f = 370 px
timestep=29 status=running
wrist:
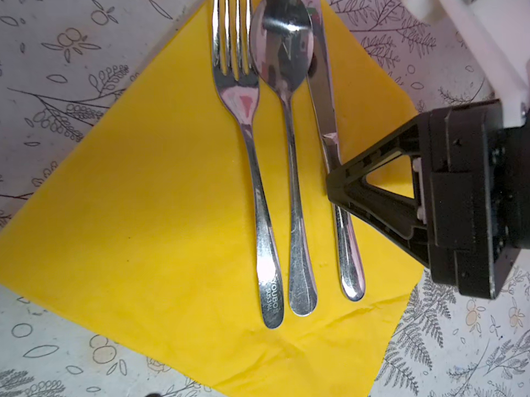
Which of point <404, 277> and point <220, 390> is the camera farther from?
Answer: Point <404, 277>.
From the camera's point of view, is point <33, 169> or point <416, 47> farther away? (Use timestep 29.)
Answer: Point <416, 47>.
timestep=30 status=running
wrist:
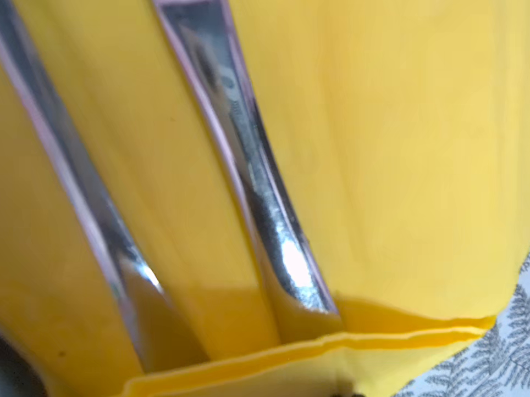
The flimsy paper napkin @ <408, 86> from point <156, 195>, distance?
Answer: Approx. 5.6 centimeters.
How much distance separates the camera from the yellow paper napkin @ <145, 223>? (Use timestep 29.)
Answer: Approx. 18.9 centimeters.
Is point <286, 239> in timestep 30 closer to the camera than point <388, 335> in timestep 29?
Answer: Yes.
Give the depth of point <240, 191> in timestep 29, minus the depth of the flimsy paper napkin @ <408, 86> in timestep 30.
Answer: 12.4 centimeters.
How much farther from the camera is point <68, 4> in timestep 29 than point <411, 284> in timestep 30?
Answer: 8.5 centimeters.
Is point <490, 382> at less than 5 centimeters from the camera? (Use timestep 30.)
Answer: No.
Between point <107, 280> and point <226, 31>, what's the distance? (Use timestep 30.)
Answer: Approx. 4.7 centimeters.
